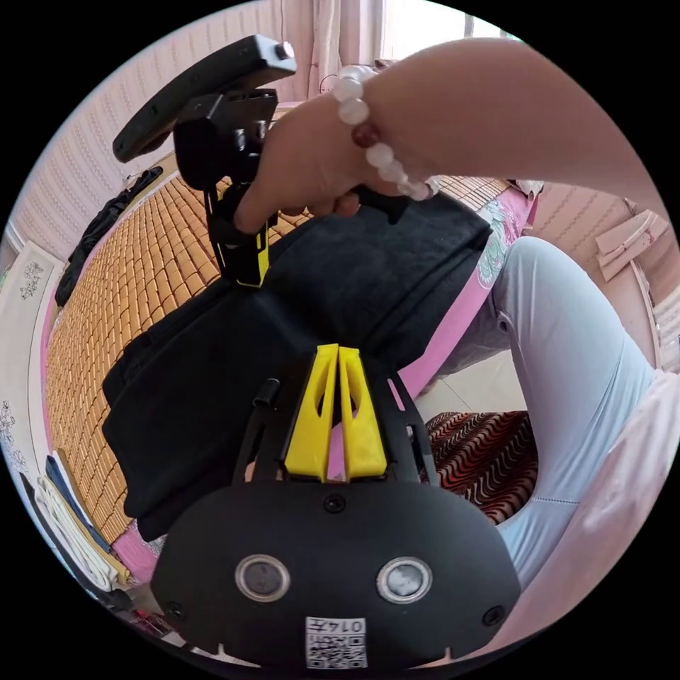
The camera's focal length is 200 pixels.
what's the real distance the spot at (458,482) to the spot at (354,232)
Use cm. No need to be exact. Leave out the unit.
43
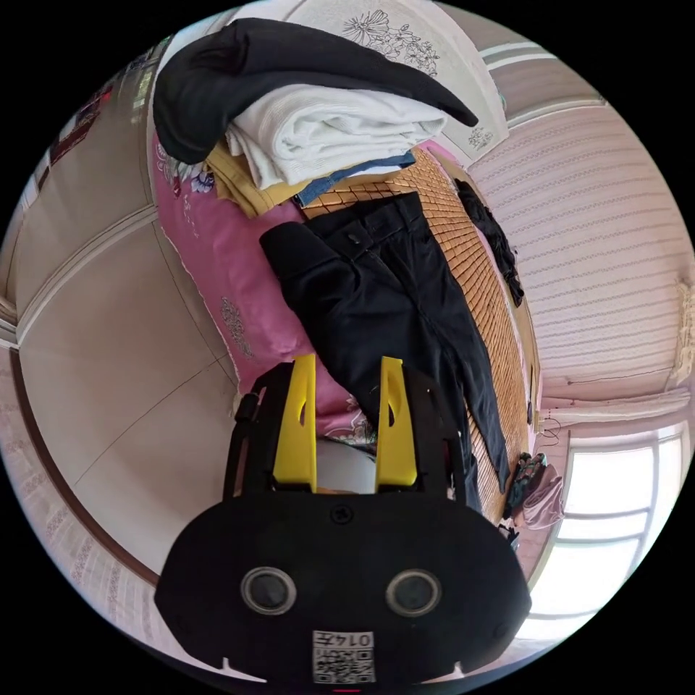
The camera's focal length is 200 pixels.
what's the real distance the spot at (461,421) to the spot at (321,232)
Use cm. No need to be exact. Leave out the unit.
41
